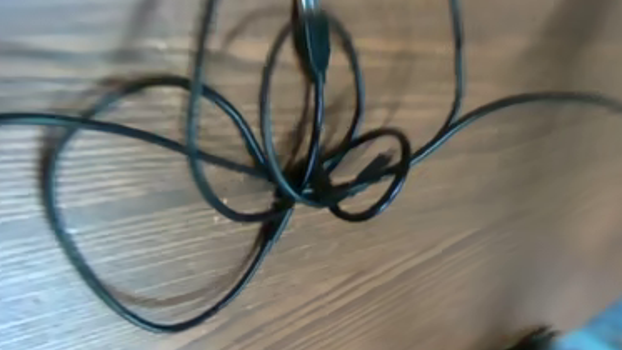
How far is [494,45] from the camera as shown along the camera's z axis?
379 millimetres

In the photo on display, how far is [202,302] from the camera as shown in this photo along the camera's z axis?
11.91 inches

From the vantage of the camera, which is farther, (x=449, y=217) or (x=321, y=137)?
(x=449, y=217)

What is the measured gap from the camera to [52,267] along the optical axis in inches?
9.42

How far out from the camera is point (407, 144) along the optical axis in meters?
0.362

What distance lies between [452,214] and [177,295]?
23.7 centimetres

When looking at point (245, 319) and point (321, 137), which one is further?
point (245, 319)

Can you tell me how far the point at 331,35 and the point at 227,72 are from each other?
0.062 m

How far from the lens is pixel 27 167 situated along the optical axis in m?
0.217

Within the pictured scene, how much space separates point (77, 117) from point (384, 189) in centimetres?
20.5

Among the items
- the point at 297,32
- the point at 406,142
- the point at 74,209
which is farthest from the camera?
the point at 406,142

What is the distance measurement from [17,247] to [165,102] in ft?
0.286

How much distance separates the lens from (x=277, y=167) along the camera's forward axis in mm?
293

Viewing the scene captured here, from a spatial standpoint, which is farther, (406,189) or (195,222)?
(406,189)

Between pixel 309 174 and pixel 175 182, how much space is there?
8.0cm

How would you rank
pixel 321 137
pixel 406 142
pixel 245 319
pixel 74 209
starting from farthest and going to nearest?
pixel 406 142, pixel 245 319, pixel 321 137, pixel 74 209

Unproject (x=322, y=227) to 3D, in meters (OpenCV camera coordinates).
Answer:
(0.008, 0.034, 0.341)

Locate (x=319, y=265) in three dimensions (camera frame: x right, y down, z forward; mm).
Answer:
(6, 60, 354)

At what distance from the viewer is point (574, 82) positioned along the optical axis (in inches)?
18.64

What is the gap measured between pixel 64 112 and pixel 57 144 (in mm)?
13

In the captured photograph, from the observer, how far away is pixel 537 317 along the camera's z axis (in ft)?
2.178

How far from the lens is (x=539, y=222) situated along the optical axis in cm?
54.7

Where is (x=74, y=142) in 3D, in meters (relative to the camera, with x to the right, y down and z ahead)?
(-0.097, -0.013, 0.225)
